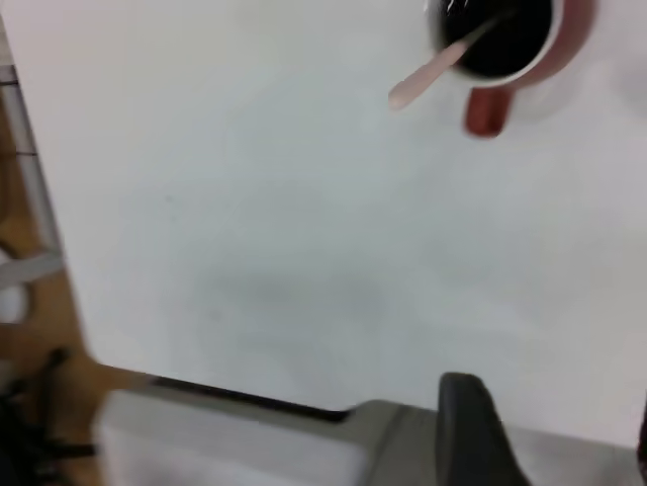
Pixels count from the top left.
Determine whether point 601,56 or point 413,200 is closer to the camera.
point 601,56

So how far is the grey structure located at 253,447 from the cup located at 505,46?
0.479m

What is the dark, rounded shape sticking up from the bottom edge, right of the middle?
It looks like a finger of the gripper.

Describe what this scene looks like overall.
The camera looks down on a mostly bare white tabletop, with a reddish mug holding a pale pink utensil near the top edge. Beyond the table's left edge there is a brown floor with blurry dark and metallic items on it. Along the bottom are some grey and white surfaces and a dark gripper finger.

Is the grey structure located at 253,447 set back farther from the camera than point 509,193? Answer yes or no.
yes

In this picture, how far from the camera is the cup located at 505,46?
0.430m

